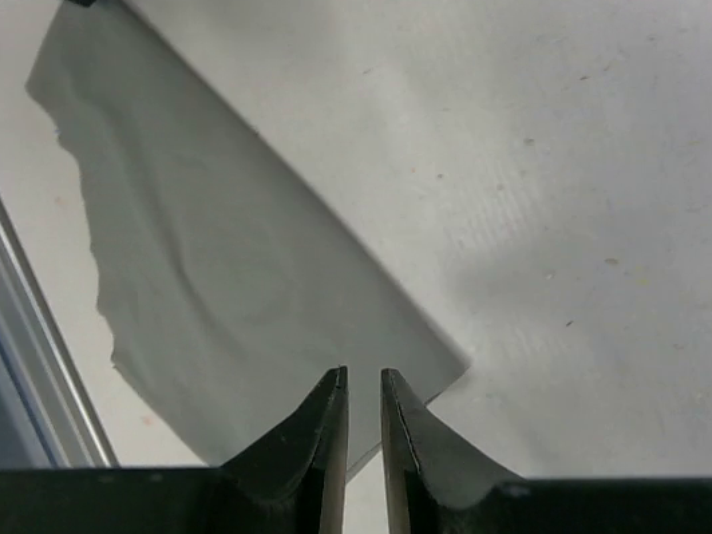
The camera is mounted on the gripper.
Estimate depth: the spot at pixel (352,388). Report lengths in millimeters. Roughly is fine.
220 millimeters
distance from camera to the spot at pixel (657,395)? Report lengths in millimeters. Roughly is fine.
160 millimeters
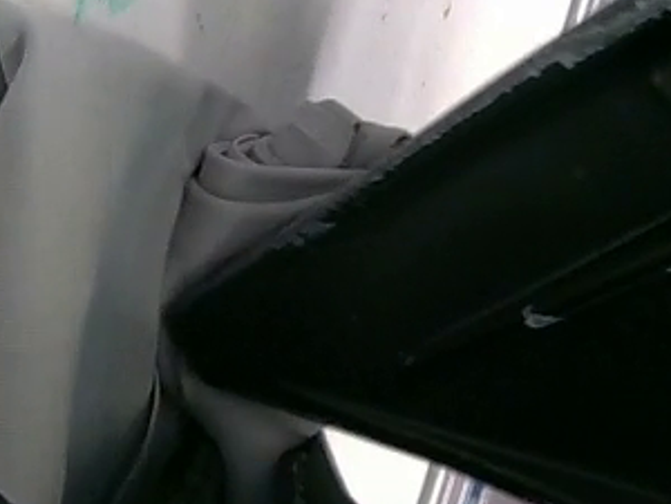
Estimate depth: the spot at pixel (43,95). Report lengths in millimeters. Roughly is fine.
93 millimeters
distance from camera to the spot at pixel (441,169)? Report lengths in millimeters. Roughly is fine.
103 millimeters
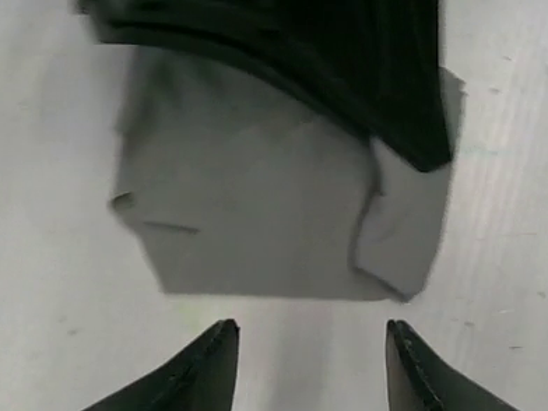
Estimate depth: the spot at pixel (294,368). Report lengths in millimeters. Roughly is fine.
219 millimeters
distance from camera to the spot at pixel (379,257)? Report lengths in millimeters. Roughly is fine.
218 millimeters
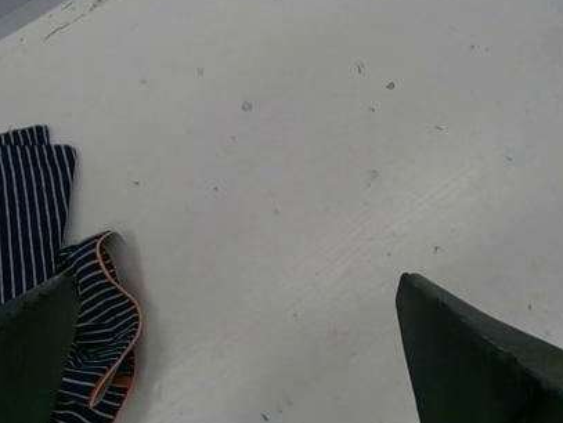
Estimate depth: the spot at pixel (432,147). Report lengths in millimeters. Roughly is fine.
389 millimeters
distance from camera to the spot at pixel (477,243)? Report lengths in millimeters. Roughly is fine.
372 millimeters
